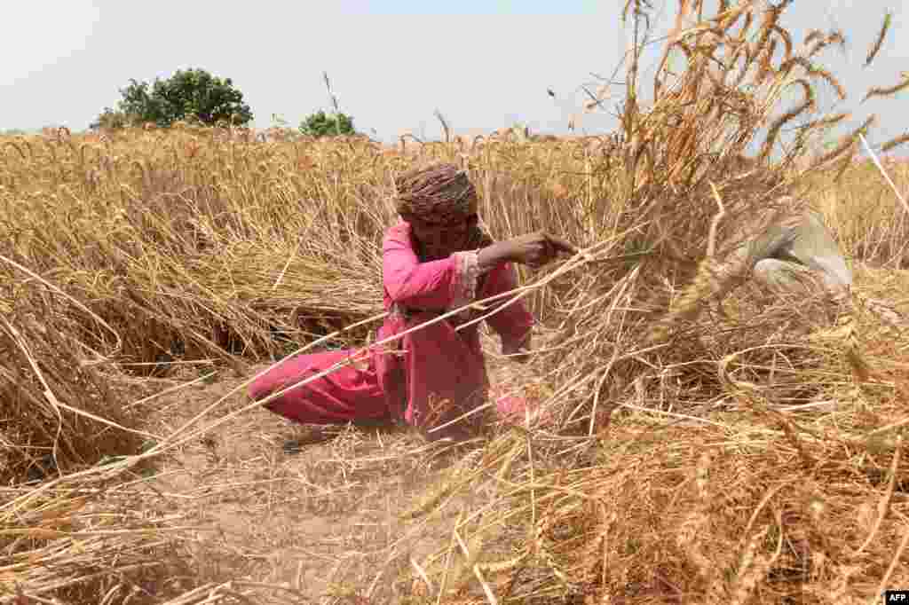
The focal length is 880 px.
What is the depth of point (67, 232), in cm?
347.5
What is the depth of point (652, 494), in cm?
164.9
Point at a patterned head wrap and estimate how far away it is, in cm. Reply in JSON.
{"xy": [440, 200], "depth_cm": 248.3}
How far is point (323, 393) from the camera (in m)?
2.911
